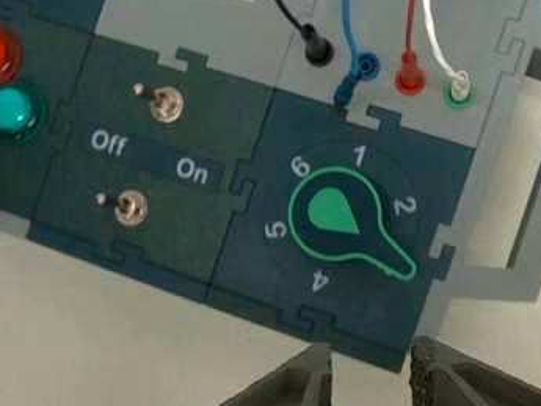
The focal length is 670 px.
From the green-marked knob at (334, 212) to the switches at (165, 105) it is 0.103 m.
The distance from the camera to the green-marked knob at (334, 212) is 0.291 m.
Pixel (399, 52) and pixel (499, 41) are 0.046 m apart.
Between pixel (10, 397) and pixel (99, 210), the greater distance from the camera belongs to pixel (10, 397).
